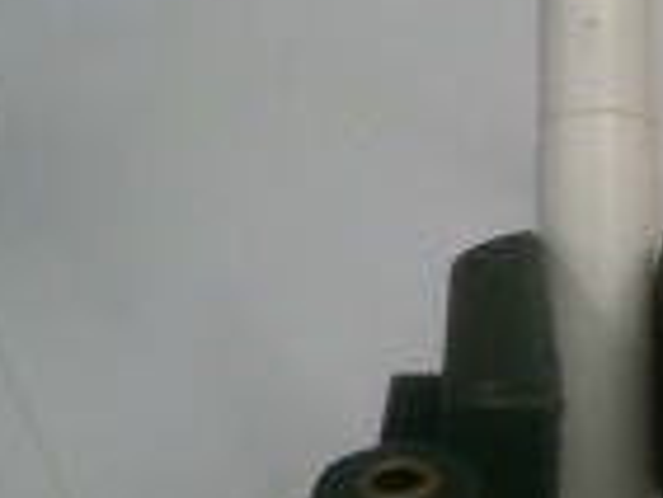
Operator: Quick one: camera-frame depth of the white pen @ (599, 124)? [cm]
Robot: approx. 8.8 cm
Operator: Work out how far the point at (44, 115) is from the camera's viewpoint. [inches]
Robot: approx. 13.5 in
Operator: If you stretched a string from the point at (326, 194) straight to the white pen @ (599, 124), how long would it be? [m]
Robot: approx. 0.211 m
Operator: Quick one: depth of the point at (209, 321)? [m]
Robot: approx. 0.275 m
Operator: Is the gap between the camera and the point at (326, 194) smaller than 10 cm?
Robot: no
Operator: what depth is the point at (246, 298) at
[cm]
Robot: approx. 27.7 cm
